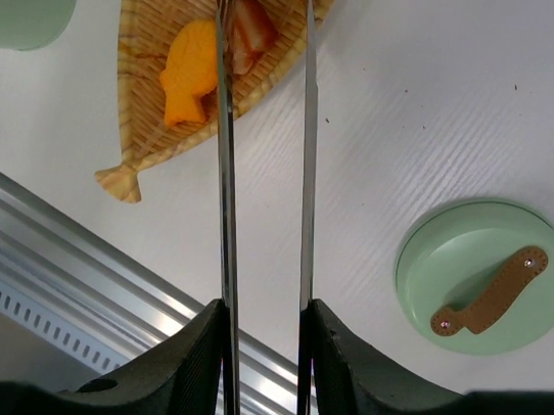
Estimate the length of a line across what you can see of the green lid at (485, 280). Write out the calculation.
Physical size ~ 10.6 cm
Endpoints: (485, 200), (485, 354)
Size in pixels = 354 - 200 = 154 px
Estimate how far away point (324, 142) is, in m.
0.260
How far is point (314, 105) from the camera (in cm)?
25.0
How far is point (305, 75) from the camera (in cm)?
24.6
